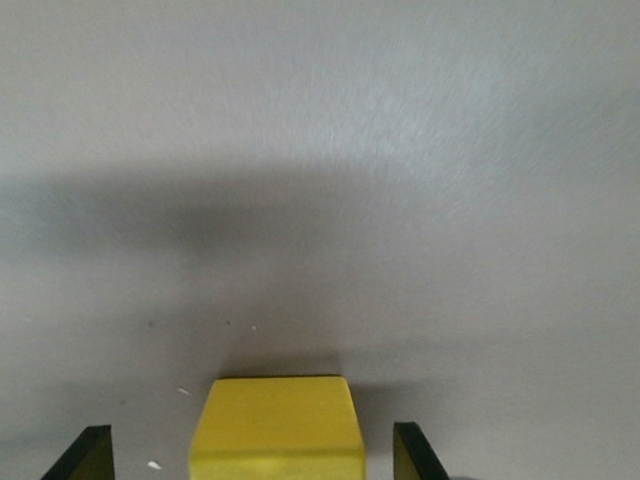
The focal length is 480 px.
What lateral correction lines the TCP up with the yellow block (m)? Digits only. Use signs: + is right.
+0.008
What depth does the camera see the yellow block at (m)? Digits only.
0.134
